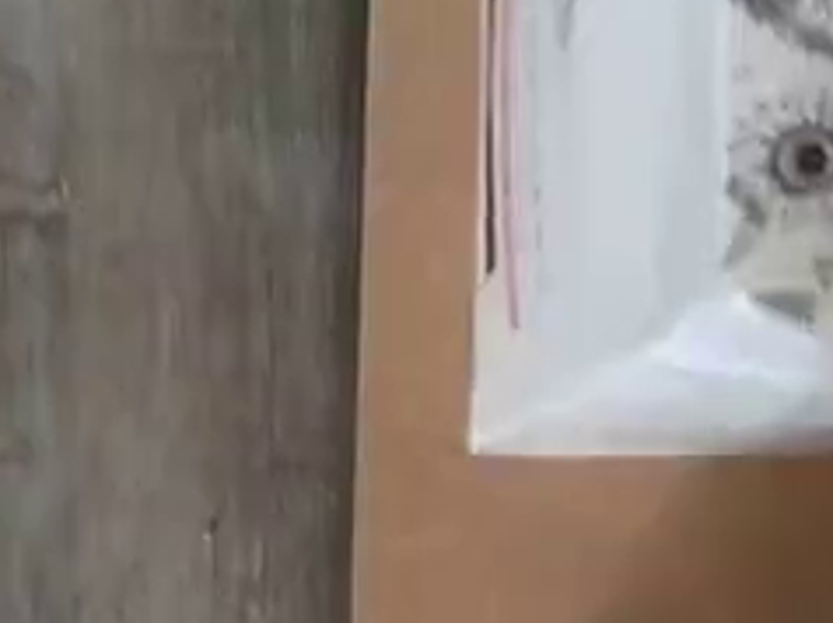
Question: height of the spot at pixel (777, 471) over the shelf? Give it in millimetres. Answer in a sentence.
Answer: It's 0mm up.

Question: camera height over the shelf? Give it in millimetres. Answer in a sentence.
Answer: It's 366mm up.

